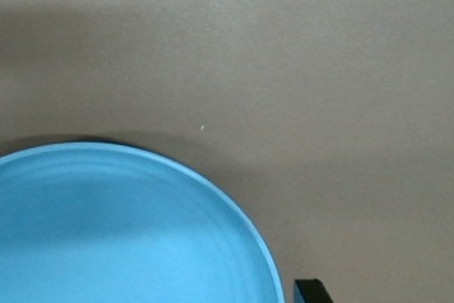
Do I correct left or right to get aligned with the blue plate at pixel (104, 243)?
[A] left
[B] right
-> [A] left
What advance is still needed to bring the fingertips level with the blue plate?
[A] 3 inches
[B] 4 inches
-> [B] 4 inches
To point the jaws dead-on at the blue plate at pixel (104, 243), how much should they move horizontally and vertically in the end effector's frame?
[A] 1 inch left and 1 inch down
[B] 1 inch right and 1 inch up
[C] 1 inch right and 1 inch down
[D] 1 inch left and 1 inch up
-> [A] 1 inch left and 1 inch down
